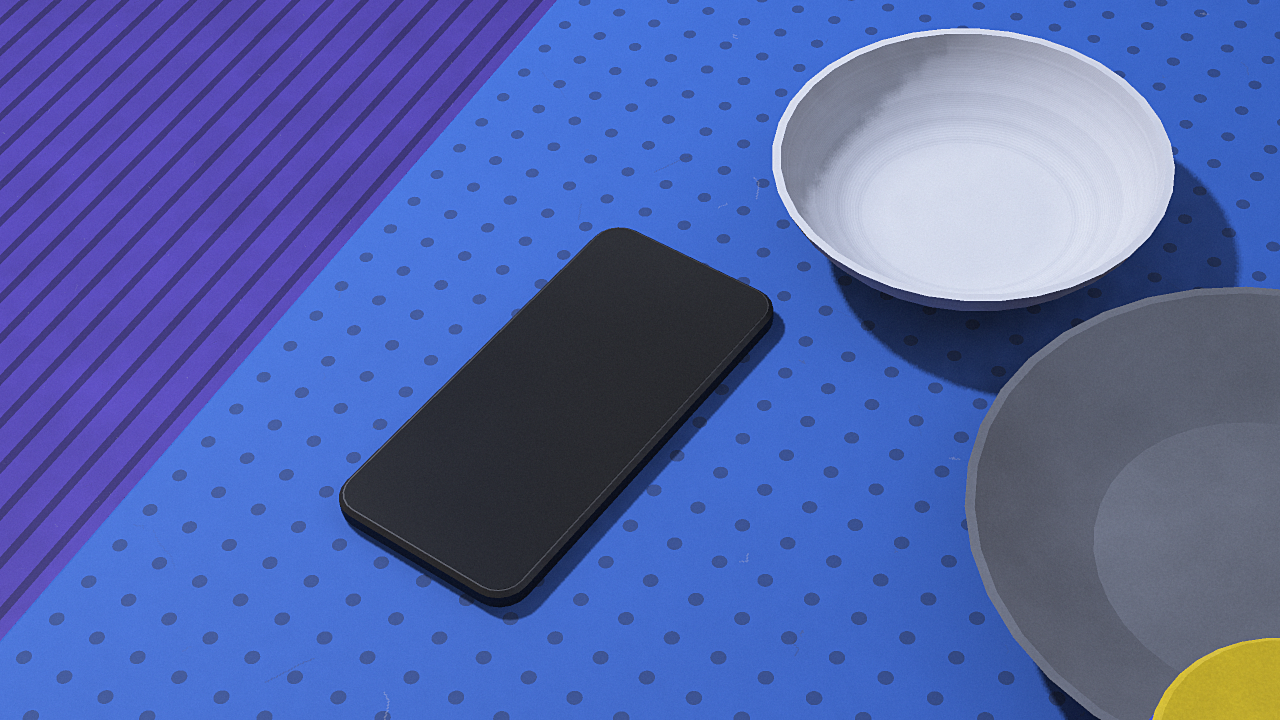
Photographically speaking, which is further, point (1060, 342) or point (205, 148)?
point (205, 148)

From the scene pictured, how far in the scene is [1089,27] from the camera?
32.23 inches

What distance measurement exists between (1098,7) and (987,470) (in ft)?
0.852

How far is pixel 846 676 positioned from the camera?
62.7cm

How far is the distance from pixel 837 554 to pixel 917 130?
19.1cm

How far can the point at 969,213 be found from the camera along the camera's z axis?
0.748 metres

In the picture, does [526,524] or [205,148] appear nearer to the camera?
[526,524]

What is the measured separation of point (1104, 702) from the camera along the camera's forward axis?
0.590m

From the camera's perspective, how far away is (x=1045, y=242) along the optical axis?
0.737 metres

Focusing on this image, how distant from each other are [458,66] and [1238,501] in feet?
3.938

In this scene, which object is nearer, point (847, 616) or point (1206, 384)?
point (847, 616)

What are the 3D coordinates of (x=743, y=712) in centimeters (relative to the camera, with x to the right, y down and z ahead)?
(3.1, 10.4, 62.0)

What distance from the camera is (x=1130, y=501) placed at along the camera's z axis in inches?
25.96

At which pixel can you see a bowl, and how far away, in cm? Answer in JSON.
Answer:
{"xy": [972, 168], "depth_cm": 76.3}

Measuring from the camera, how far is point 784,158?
2.413ft

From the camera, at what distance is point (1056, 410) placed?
0.669 meters

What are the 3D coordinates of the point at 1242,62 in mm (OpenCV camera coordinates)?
(230, -113, 800)

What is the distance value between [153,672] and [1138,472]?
31.4 centimetres
